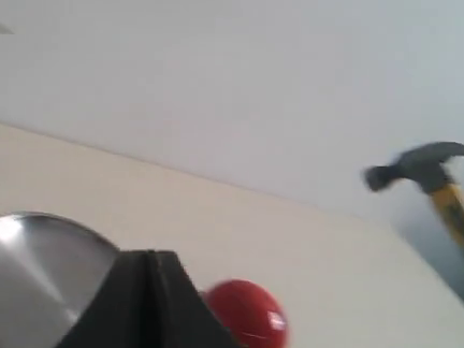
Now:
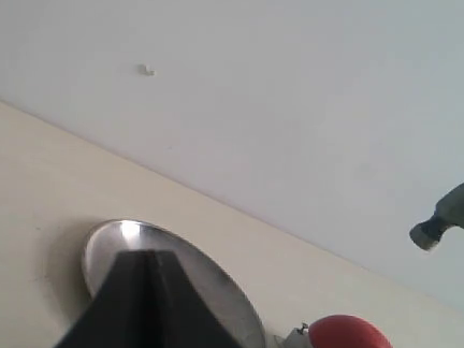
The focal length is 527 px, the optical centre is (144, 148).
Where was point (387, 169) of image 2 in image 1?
[281, 108]
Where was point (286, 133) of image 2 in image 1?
[181, 85]
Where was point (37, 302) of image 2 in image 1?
out of view
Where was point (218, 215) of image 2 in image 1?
[118, 174]
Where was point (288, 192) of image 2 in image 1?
[187, 140]
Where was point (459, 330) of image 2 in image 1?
[347, 240]
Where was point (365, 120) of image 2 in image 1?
[259, 66]
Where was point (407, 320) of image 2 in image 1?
[300, 244]
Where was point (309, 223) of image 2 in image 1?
[210, 165]
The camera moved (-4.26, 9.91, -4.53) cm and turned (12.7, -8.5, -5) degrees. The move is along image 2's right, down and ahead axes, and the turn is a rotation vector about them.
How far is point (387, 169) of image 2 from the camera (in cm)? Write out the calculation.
In image 1: (281, 108)
Lens distortion: small
Without the rotation = (281, 108) rotated by (-12.7, 8.5, 5) degrees = (369, 243)
Shift in y = 243 − 169 = 74 px
Pixels from centre = 243 − 148 = 95 px
Depth = (focal length × move down − pixels from centre × move ahead) ÷ shift = (527 × 9.91 − 95 × (-4.53)) ÷ 74 = (5222.57 − (-430.35)) ÷ 74 = 5652.92 ÷ 74 = 76.4 cm
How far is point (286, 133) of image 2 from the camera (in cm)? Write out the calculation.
In image 1: (181, 85)
Lens distortion: small
Without the rotation = (181, 85) rotated by (-12.7, 8.5, 5) degrees = (261, 209)
Shift in y = 209 − 133 = 76 px
Pixels from centre = 209 − 148 = 61 px
Depth = (focal length × move down − pixels from centre × move ahead) ÷ shift = (527 × 9.91 − 61 × (-4.53)) ÷ 76 = (5222.57 − (-276.33)) ÷ 76 = 5498.9 ÷ 76 = 72.4 cm
